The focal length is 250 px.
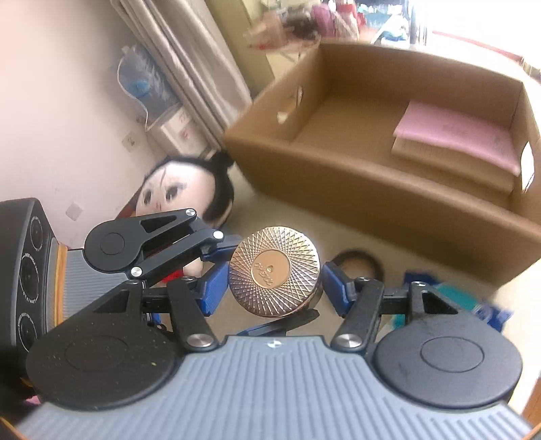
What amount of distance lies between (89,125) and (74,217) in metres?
0.58

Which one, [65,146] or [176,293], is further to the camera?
[65,146]

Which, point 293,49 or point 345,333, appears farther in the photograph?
point 293,49

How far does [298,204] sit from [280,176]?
7.0cm

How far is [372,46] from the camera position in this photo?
345 mm

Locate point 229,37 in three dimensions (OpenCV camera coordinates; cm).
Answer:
(-27.2, -101.3, 118.2)

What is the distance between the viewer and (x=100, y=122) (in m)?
1.11

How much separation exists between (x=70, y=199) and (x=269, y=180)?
1.48m

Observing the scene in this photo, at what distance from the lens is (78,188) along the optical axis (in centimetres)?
117.6

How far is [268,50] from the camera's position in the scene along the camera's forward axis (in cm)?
100.4

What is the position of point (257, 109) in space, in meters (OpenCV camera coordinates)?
(-0.028, -0.151, 0.344)

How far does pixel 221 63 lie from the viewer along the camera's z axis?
3.432 feet

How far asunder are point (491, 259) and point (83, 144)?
5.440ft

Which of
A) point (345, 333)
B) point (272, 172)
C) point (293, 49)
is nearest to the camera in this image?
point (345, 333)

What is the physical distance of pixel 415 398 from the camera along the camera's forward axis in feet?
0.12

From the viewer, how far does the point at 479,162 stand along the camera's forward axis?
292 mm

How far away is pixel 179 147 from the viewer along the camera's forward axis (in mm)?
1335

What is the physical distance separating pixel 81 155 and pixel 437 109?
1606mm

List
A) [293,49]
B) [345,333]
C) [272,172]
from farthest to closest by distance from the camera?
[293,49] → [272,172] → [345,333]

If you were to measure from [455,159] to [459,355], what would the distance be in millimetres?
368

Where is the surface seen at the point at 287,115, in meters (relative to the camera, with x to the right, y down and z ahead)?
(0.018, -0.162, 0.395)

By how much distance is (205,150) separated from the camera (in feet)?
4.77

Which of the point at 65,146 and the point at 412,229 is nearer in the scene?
the point at 412,229
